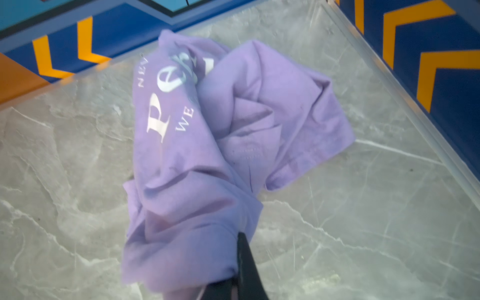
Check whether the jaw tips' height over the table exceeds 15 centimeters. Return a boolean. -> false
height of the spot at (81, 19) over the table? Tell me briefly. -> It's 5.3 centimeters up.
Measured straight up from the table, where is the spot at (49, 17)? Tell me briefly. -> It's 7.0 centimeters up.
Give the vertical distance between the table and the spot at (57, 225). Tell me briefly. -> Its height is 0.0 centimeters.
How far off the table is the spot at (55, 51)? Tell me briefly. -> Its height is 2.6 centimeters.
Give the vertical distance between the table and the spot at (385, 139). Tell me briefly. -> Its height is 0.0 centimeters.
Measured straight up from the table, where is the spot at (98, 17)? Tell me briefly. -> Its height is 4.7 centimeters.
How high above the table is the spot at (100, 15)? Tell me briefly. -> Its height is 4.8 centimeters.
